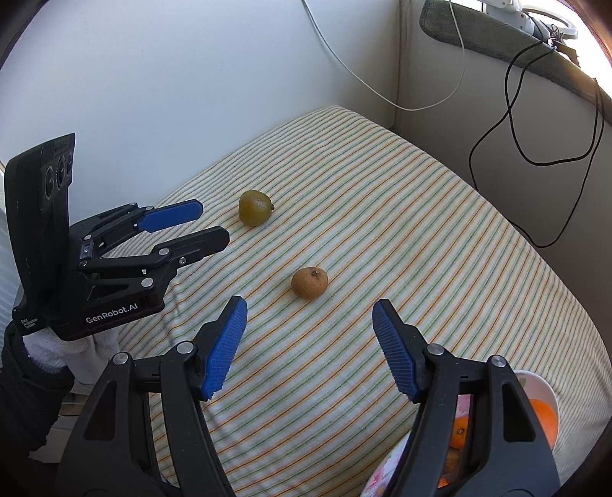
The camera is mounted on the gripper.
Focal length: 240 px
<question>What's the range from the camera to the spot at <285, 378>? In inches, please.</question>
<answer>5.9</answer>
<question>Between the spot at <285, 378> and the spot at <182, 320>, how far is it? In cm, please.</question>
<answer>10.5</answer>
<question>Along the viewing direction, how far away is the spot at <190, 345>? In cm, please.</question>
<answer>7.2</answer>
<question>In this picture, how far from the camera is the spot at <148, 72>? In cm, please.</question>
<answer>15.1</answer>
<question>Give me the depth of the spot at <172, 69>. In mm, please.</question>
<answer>166</answer>
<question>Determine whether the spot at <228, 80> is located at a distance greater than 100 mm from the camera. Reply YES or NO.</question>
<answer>YES</answer>
